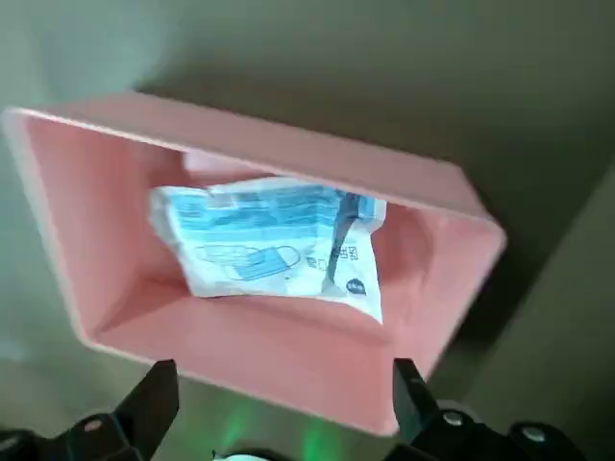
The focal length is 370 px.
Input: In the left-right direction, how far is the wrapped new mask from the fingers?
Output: Left: 29 mm.
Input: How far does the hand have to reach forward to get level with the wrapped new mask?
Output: 195 mm.
